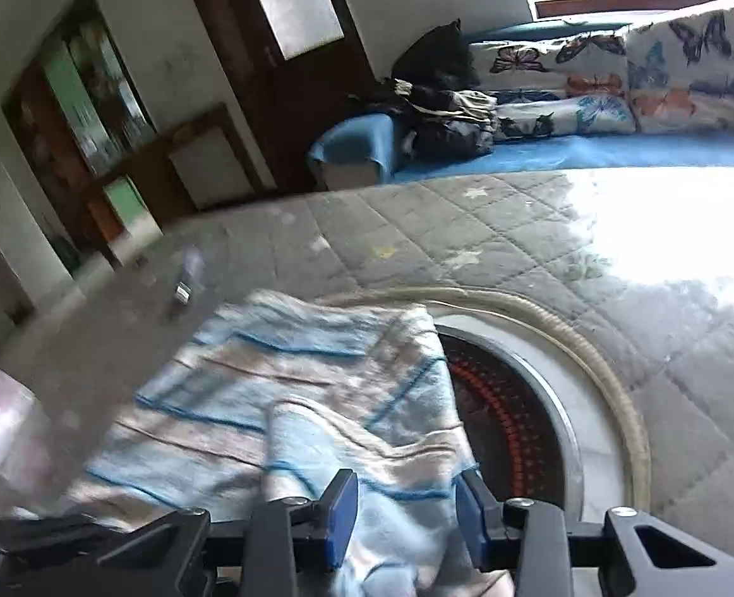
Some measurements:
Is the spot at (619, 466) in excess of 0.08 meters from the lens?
yes
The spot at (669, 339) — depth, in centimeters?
approximately 19.6 centimeters
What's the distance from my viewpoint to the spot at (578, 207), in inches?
approximately 13.1 inches
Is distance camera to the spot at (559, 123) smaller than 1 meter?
no
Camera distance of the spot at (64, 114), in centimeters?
approximately 370.8 centimeters
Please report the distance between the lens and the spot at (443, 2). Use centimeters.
approximately 169.8 centimeters
